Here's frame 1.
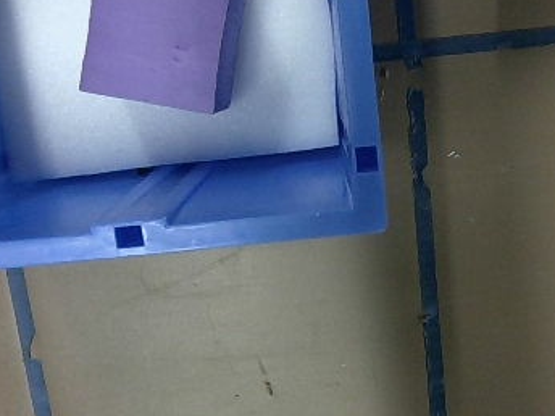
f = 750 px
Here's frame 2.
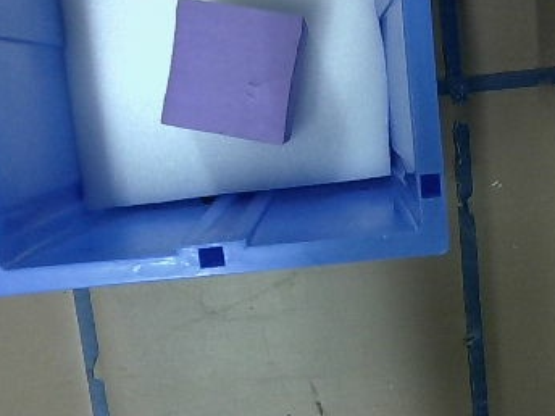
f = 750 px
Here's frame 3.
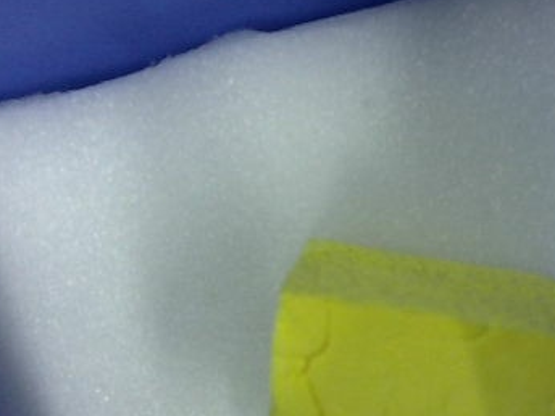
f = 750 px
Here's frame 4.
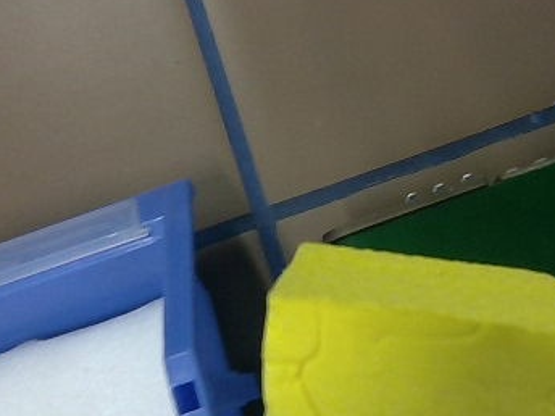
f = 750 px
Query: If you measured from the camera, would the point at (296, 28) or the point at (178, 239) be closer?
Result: The point at (178, 239)
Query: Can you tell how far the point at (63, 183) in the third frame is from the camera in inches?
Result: 7.2 in
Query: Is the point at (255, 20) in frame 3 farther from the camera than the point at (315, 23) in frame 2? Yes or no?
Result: No
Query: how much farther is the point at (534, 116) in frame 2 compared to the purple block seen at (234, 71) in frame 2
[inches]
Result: 3.2 in
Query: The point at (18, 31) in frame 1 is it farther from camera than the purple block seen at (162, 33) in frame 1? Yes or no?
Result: Yes
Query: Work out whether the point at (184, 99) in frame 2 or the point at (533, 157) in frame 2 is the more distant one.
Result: The point at (533, 157) in frame 2
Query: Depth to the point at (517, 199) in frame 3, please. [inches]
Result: 6.7 in
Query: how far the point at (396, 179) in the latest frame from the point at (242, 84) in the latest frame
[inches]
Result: 4.2 in
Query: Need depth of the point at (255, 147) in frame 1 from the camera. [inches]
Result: 15.3 in
